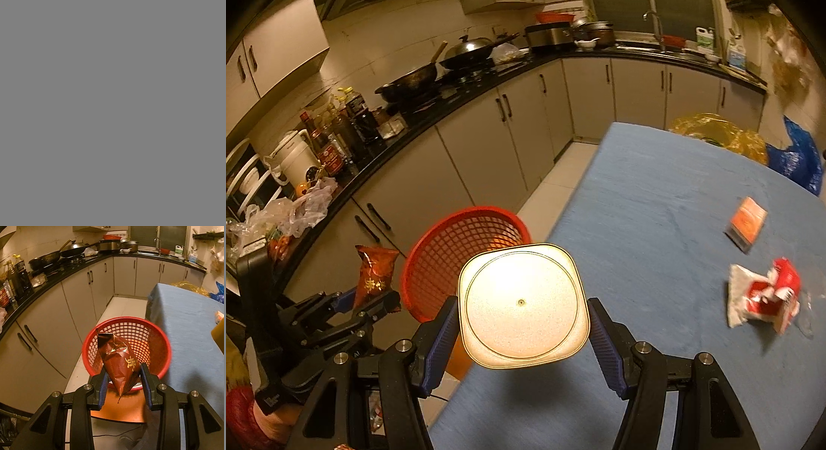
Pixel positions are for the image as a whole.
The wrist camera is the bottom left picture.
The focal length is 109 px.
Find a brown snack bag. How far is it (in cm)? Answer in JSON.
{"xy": [119, 363], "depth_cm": 9.7}
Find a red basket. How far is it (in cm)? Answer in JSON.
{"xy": [140, 344], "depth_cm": 34.2}
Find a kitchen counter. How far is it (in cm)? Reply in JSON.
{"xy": [53, 279], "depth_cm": 47.6}
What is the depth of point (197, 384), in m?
0.184
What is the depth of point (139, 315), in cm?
149.9
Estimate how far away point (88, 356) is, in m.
0.239
